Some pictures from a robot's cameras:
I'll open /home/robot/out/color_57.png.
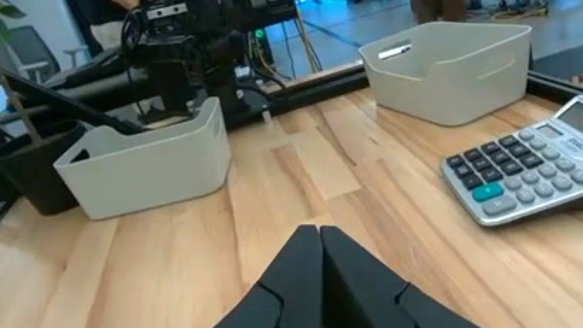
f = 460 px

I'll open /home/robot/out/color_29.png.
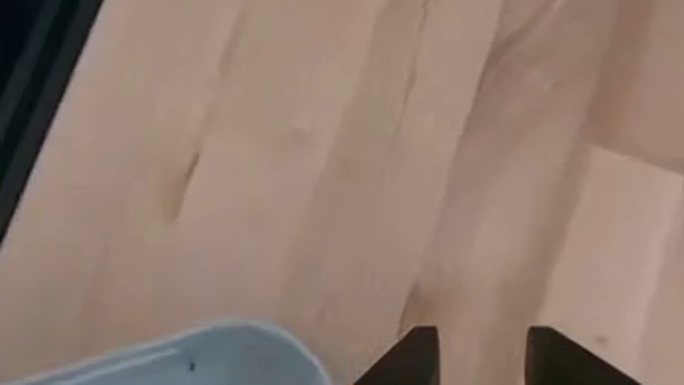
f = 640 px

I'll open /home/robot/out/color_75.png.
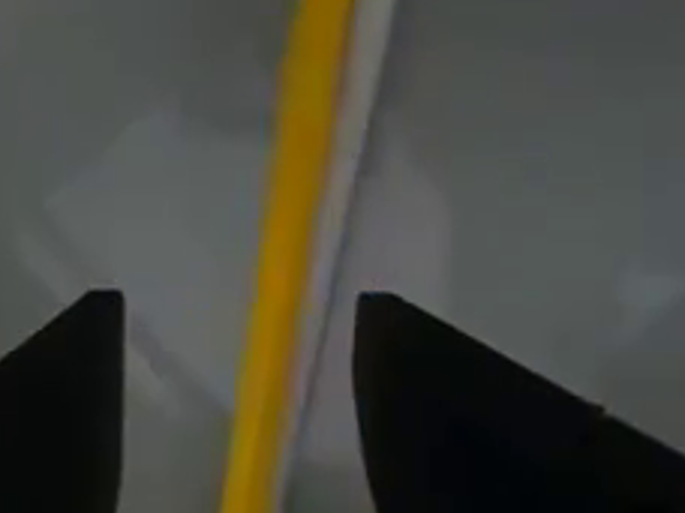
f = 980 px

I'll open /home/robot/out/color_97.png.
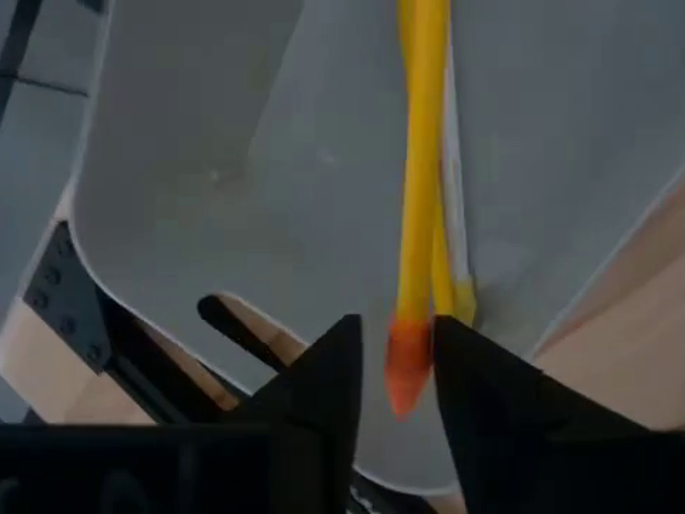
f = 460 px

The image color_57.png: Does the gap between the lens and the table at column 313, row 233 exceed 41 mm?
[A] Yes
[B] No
[A] Yes
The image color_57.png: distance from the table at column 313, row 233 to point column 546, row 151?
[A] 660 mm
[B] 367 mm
[B] 367 mm
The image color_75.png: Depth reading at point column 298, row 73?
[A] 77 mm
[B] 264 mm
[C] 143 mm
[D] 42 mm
[C] 143 mm
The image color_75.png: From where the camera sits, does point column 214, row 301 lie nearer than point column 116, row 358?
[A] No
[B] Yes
[A] No
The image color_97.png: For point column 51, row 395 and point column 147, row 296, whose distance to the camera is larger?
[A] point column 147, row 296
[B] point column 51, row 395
[B] point column 51, row 395
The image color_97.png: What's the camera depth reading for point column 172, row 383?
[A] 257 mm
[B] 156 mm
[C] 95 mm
[A] 257 mm
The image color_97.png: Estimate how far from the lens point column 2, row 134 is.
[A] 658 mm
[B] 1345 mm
[B] 1345 mm
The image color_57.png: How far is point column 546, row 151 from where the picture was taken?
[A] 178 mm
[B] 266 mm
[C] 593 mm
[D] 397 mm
[D] 397 mm
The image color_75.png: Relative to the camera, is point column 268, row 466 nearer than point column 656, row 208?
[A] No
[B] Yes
[A] No
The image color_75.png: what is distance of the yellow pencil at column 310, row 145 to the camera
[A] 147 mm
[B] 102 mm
[A] 147 mm
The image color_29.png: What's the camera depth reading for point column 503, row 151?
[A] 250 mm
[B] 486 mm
[A] 250 mm
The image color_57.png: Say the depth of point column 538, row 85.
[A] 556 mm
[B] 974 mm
[A] 556 mm
